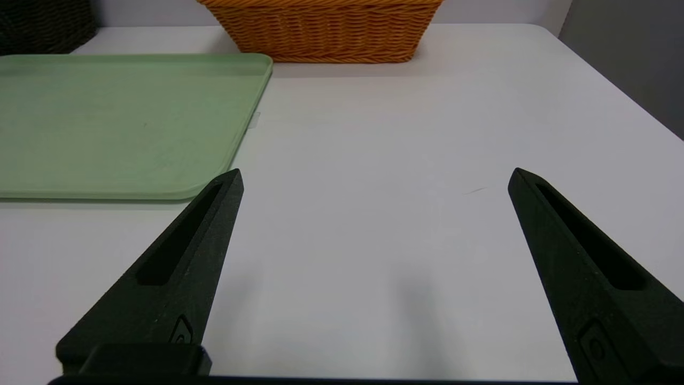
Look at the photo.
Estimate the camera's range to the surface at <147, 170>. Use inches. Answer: 11.2 in, roughly.
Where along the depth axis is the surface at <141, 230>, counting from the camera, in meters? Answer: The surface at <141, 230> sits about 0.239 m away.
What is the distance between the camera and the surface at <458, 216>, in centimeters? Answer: It's roughly 24.5 cm from the lens.
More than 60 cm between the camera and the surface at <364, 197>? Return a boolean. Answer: false
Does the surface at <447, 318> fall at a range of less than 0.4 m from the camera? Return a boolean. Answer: true
